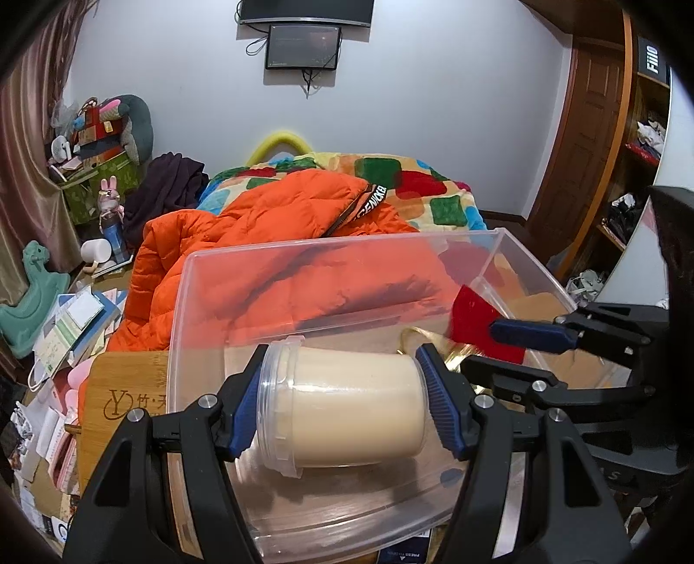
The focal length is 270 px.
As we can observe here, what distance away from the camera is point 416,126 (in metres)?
1.516

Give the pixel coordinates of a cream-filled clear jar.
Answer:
(343, 412)

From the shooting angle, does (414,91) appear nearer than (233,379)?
No

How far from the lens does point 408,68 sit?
1.231 m

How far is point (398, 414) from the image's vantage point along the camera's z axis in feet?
0.295

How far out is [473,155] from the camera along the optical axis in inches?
67.42

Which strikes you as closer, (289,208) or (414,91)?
(289,208)

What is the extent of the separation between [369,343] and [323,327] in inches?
1.53

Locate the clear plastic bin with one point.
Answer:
[304, 256]

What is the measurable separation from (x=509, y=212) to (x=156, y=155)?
114.39 inches

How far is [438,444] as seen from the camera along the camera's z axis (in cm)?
14.4

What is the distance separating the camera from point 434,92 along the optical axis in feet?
4.440

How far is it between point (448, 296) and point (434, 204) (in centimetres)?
51.4

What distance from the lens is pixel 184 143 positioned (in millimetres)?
1276

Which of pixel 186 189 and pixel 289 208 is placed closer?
pixel 289 208

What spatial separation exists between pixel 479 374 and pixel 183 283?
0.164 meters

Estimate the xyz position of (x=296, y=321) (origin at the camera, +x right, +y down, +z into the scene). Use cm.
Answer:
(-4.1, 3.3, 21.0)

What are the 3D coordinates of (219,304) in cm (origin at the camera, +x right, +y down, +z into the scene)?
(-8.8, 1.7, 16.9)

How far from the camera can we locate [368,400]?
0.294ft
